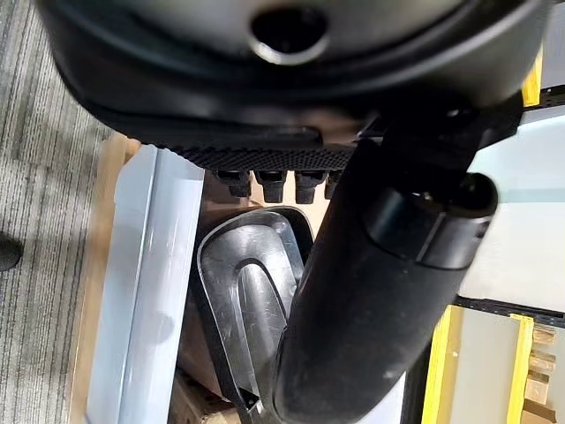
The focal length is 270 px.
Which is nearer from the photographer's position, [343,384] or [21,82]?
[343,384]

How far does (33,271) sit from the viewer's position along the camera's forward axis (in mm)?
520

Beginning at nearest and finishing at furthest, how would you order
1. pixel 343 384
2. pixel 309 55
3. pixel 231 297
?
pixel 309 55 → pixel 343 384 → pixel 231 297

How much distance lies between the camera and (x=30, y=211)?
1.685 ft

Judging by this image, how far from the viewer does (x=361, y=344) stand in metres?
0.066

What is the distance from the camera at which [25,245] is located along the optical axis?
511 mm

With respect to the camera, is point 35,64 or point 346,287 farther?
point 35,64

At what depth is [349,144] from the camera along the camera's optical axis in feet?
0.210

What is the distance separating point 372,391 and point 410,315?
0.028m

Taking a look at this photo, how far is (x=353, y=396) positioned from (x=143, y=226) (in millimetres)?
156

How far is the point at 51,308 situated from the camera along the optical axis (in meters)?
0.540

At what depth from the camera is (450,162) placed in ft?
0.172

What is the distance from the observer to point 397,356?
67 mm

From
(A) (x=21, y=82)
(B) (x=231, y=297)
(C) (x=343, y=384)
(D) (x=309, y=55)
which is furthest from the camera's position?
(A) (x=21, y=82)

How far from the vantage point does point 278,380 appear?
0.085 metres

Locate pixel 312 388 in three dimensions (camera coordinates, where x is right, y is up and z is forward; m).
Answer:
(0.006, -0.047, 0.076)

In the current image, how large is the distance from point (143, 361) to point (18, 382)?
610 mm

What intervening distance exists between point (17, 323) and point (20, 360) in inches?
2.96

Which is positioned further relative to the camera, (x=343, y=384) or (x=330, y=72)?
(x=343, y=384)

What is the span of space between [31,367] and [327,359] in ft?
2.420

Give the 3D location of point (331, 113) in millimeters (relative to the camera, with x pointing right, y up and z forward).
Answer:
(8, 22, 53)

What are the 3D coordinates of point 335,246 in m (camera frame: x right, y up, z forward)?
(0.010, -0.006, 0.062)

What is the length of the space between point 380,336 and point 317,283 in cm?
2.0
